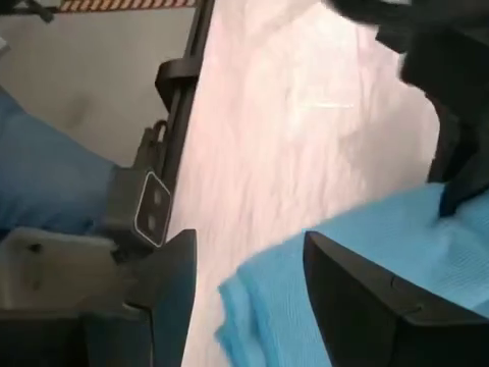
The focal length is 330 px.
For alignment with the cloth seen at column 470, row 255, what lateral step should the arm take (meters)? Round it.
0.15 right
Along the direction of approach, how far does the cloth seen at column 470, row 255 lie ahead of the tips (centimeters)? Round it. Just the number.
9
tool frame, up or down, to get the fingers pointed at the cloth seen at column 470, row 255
down
